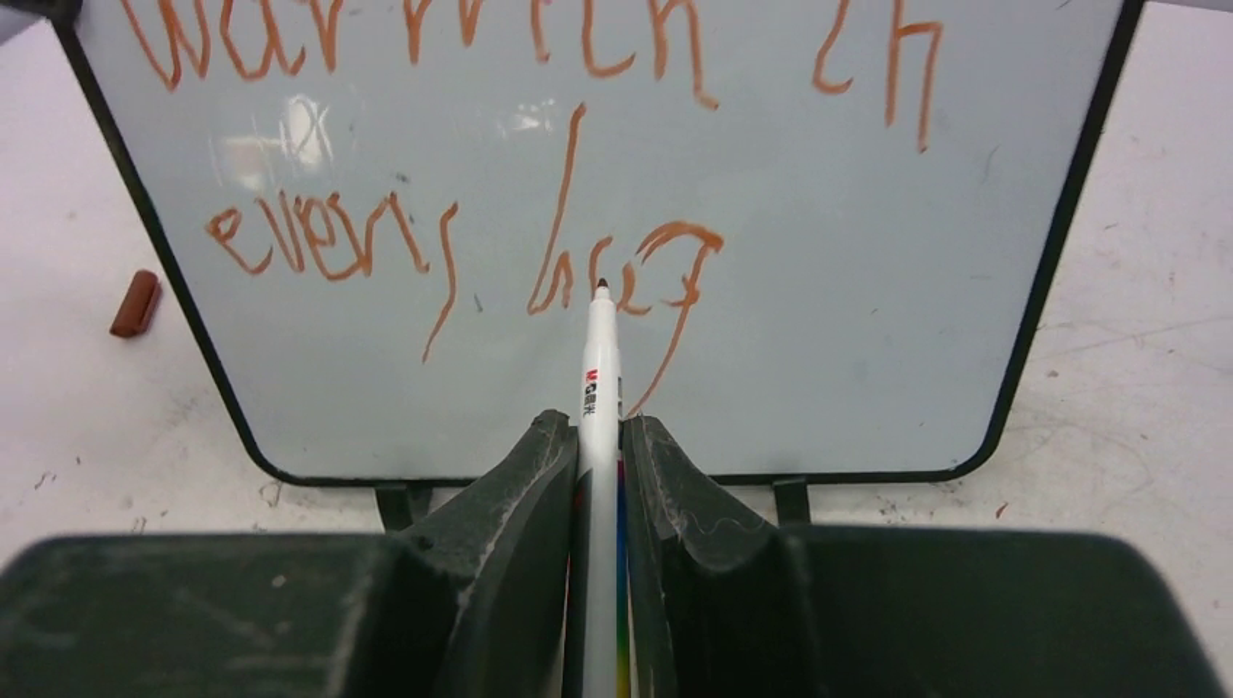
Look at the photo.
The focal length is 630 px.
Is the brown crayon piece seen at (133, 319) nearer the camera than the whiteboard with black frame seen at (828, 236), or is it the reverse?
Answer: The whiteboard with black frame.
